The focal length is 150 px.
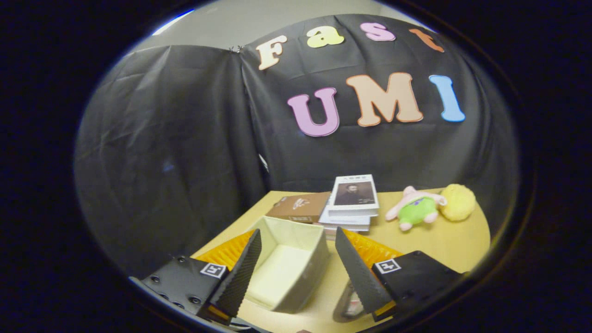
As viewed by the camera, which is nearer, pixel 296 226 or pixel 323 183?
pixel 296 226

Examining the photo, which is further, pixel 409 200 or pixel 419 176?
pixel 419 176

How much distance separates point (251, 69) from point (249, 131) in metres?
0.547

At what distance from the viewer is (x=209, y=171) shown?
2.373ft

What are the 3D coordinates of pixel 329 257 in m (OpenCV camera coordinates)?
(0.090, 0.300, 0.392)

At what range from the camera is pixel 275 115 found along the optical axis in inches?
36.15

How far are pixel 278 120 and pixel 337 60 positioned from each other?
570mm

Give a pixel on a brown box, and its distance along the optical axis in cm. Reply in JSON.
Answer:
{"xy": [298, 207], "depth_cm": 59.9}

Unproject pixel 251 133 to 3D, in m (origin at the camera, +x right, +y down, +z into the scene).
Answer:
(-0.325, -0.303, 0.965)

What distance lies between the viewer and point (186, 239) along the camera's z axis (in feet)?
1.768

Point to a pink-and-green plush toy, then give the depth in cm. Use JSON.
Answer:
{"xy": [416, 207], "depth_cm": 37.1}

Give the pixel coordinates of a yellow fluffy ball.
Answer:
[457,201]

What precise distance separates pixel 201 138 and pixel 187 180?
266mm

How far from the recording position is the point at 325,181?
963 mm

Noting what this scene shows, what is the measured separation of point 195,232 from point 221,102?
0.872 metres

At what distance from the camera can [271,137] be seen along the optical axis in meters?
0.993

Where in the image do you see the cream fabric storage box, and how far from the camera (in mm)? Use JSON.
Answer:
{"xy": [289, 268], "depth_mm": 376}

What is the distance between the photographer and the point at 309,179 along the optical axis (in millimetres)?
1013

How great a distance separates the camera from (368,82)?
1.906 ft

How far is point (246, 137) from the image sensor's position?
928 millimetres

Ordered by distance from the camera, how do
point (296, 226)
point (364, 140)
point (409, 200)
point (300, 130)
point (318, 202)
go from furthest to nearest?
point (300, 130)
point (364, 140)
point (318, 202)
point (409, 200)
point (296, 226)

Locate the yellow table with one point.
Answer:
(453, 245)
